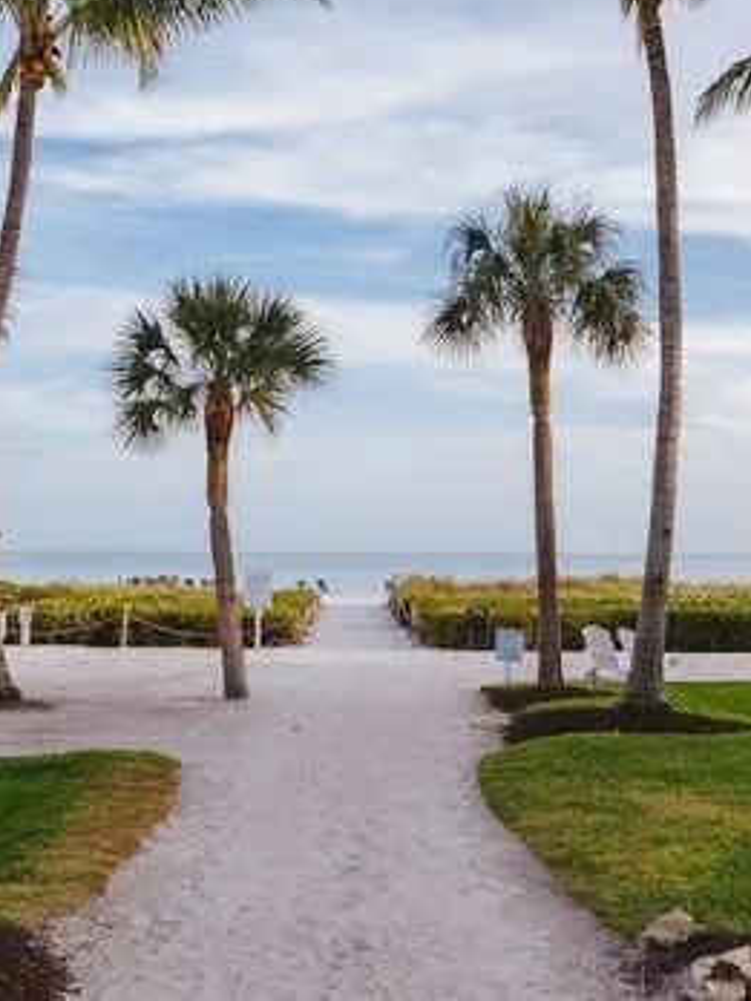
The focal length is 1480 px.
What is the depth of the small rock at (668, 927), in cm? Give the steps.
Edges: (641, 943), (693, 917)
Actual span ~ 25.5 cm
Apparent span = sqrt((693 - 641)**2 + (943 - 917)**2) = 58 px
Distance = focal length * actual span / apparent span = 1480 * 25.5 / 58 = 650.7 cm
